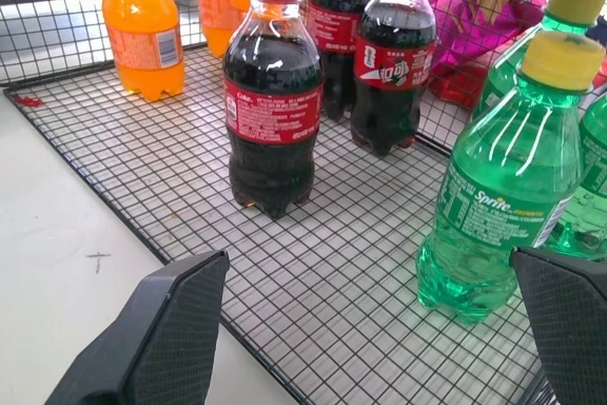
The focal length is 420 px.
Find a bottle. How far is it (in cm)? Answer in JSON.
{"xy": [512, 176], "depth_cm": 19.0}
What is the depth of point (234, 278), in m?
0.271
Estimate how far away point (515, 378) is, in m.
0.245
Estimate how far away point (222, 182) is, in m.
0.338
